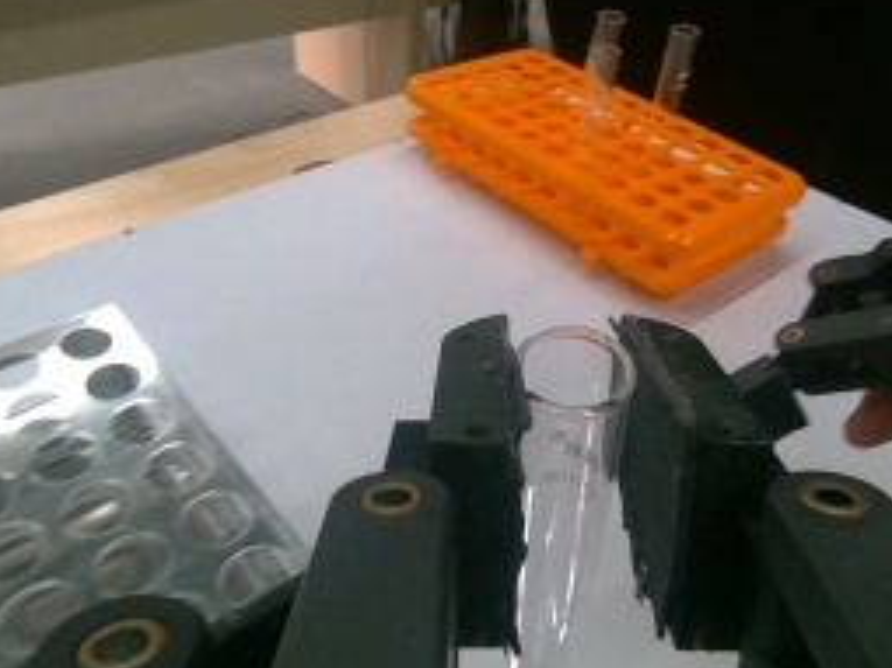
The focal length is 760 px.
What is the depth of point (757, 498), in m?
0.078
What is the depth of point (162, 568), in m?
0.196
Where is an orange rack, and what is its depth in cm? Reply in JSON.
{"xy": [638, 183], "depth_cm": 42.5}
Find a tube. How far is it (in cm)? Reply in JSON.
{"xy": [575, 361], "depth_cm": 10.6}
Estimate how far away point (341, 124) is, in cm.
60.7
